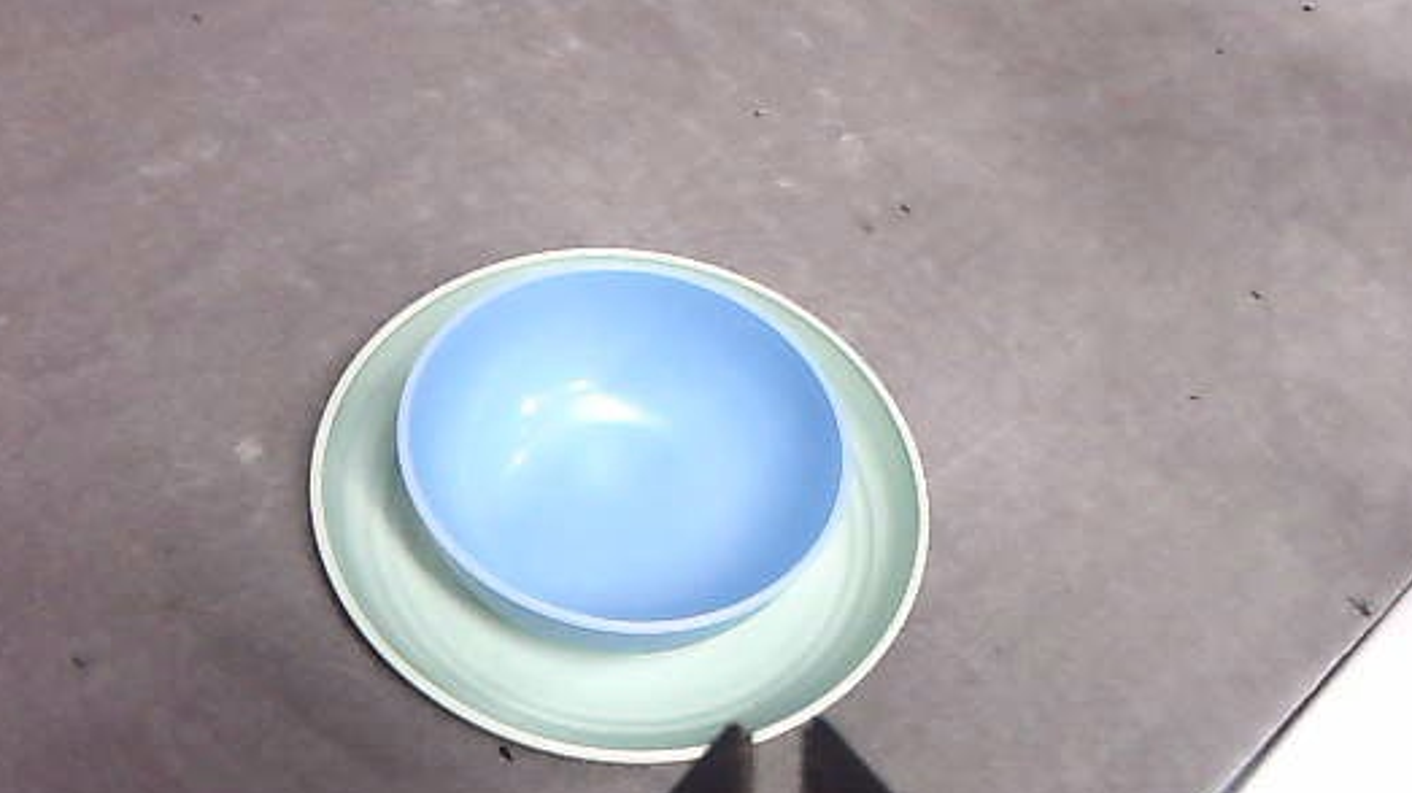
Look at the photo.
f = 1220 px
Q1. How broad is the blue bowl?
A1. ~14.0 centimetres

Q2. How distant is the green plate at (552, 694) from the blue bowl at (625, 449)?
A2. ~9.8 centimetres

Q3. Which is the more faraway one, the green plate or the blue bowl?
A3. the blue bowl

